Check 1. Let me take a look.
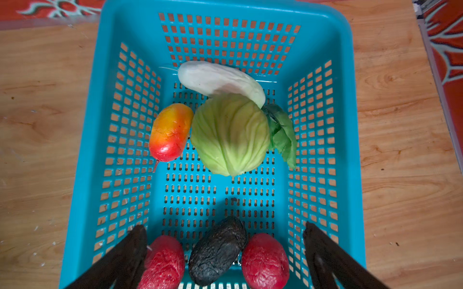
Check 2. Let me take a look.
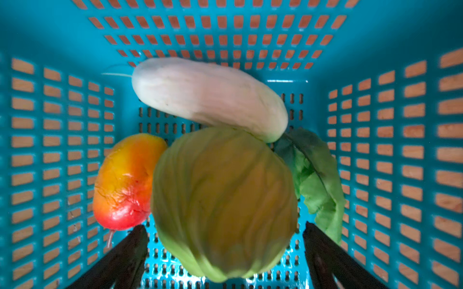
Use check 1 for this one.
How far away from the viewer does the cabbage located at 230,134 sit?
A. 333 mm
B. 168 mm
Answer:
B
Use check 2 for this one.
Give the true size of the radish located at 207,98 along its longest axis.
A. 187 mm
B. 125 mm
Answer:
B
